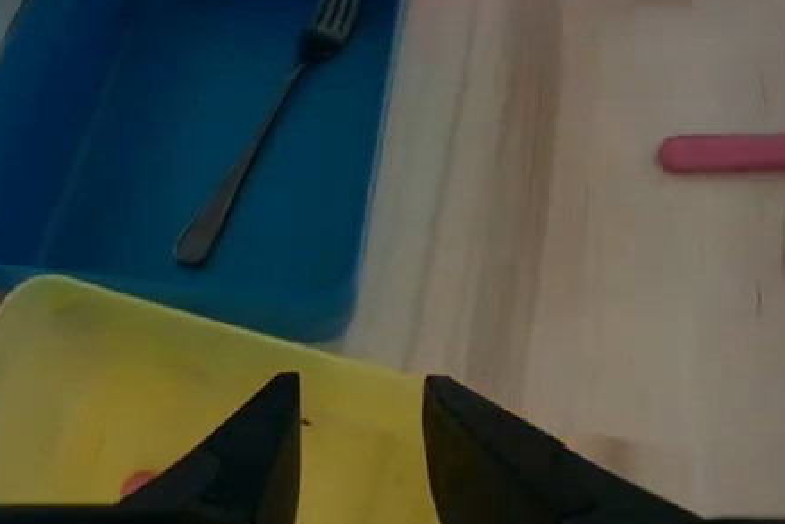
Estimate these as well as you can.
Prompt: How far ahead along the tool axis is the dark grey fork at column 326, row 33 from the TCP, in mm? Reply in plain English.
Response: In the gripper's forward direction, the gap from the tips to the dark grey fork at column 326, row 33 measures 255 mm.

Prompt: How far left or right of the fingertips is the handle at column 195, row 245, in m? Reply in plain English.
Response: The side-to-side move that centers the gripper on the handle at column 195, row 245 is 0.075 m left.

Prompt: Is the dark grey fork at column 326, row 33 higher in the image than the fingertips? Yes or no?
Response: Yes.

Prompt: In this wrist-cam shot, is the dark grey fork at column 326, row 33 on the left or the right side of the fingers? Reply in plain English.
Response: Relative to the end effector, the dark grey fork at column 326, row 33 falls on the left.

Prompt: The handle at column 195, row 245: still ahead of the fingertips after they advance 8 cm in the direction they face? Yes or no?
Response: Yes

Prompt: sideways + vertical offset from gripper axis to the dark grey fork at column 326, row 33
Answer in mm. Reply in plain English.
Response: The in-plane displacement from the gripper axis to the dark grey fork at column 326, row 33 amounts to 10 mm left and 89 mm up.

